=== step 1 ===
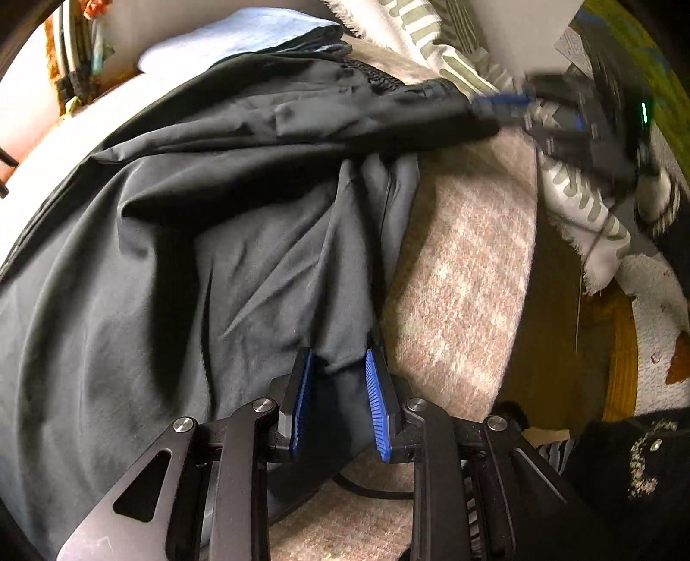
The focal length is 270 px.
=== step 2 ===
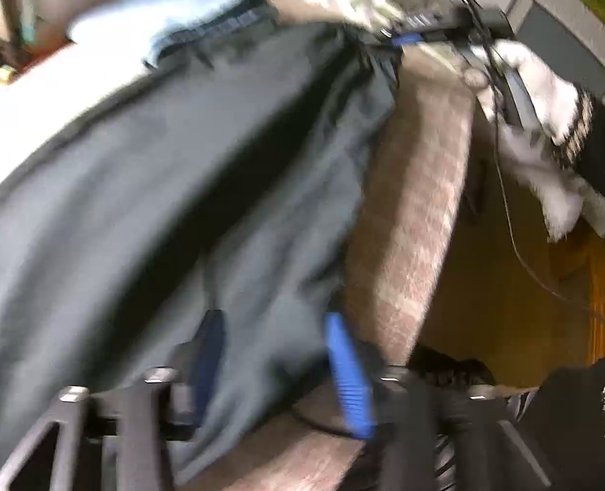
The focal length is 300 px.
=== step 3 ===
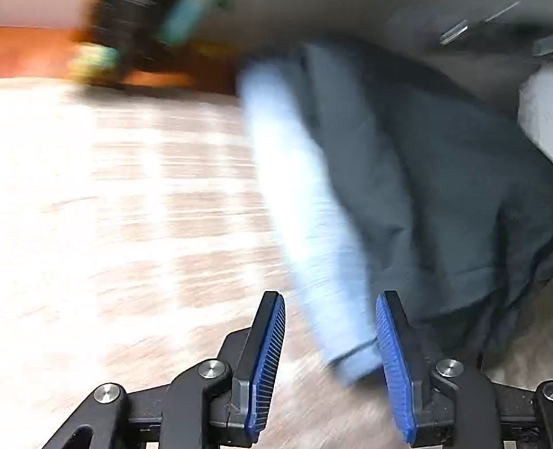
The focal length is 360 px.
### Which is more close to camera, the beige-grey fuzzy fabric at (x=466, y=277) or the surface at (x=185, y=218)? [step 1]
The surface at (x=185, y=218) is nearer.

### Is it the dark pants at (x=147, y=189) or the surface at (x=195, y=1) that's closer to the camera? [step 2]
The dark pants at (x=147, y=189) is closest.

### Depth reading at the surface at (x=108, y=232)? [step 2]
I'd estimate 14.9 cm.

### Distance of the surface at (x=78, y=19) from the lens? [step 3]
It's roughly 21.6 cm from the lens.

